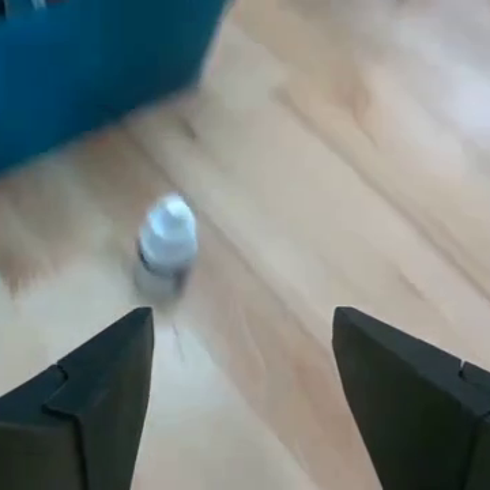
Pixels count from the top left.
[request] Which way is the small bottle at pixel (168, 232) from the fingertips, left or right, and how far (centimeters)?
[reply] left: 2.1 cm
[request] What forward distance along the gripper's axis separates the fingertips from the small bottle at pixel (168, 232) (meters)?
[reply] 0.034 m
